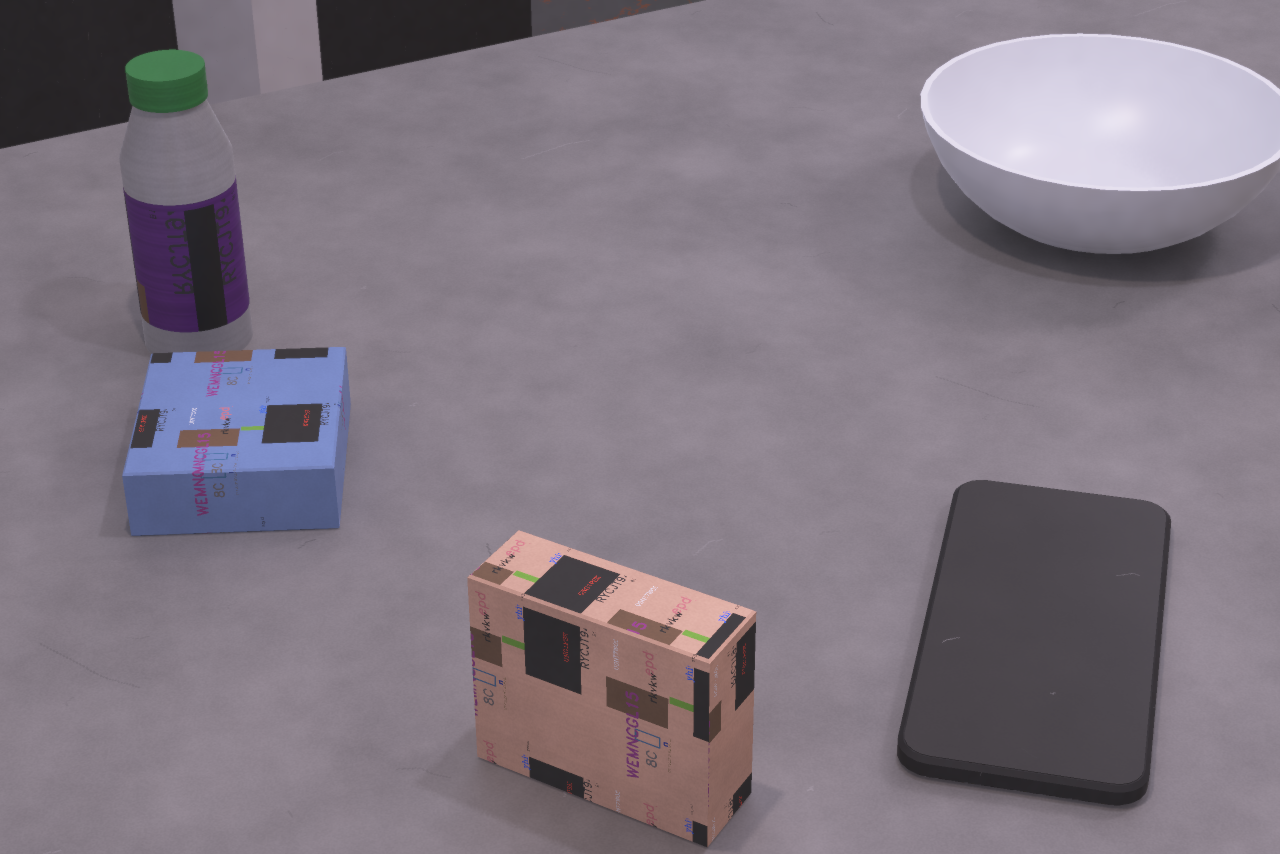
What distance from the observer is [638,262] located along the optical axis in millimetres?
997

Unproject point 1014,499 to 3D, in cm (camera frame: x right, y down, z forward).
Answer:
(13.5, 2.6, 82.7)

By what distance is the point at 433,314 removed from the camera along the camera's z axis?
37.78 inches

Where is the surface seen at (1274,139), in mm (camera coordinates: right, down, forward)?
(278, -126, 1006)

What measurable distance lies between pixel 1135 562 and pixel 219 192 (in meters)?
0.38

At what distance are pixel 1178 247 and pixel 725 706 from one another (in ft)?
1.41

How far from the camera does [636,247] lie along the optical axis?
3.309 feet

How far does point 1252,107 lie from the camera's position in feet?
3.38

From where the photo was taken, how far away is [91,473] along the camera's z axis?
86.0cm

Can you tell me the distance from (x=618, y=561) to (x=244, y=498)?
0.14m

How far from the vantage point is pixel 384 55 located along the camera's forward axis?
2592 millimetres

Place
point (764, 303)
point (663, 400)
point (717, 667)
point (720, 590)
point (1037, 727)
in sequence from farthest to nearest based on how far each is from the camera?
1. point (764, 303)
2. point (663, 400)
3. point (720, 590)
4. point (1037, 727)
5. point (717, 667)

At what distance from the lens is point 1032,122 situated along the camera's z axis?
1069 mm

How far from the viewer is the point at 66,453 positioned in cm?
87.1

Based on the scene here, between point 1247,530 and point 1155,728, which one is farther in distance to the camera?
point 1247,530

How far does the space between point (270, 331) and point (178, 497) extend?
0.482 feet

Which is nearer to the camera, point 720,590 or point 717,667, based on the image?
point 717,667
